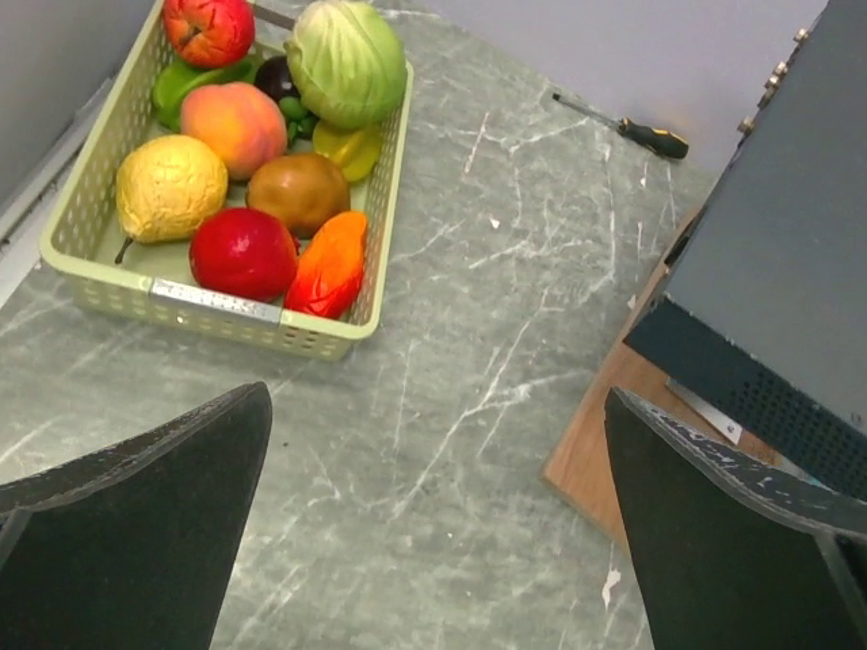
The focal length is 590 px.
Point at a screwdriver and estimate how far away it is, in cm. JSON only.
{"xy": [659, 141], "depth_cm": 77.2}
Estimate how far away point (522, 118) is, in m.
0.701
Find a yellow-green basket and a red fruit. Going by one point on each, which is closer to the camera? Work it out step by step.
Yellow-green basket: pixel (144, 290), depth ≈ 35.6 cm
Red fruit: pixel (244, 256), depth ≈ 40.8 cm
Depths: 35.6 < 40.8
Answer: yellow-green basket
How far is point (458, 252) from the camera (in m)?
0.577
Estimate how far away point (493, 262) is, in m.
0.590
